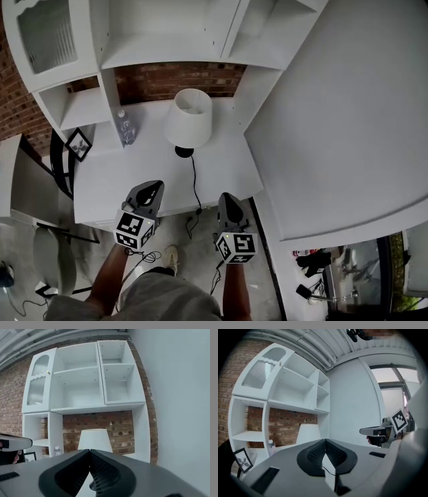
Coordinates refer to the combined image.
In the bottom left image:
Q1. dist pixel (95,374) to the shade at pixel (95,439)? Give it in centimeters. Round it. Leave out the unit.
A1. 55

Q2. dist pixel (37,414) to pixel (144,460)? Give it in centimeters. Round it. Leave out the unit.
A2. 91

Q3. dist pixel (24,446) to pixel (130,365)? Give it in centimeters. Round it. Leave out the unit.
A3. 75

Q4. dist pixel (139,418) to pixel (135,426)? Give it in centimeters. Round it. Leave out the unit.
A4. 10

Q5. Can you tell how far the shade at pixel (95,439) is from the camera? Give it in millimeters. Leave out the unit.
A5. 384

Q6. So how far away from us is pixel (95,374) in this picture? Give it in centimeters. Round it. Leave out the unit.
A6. 66

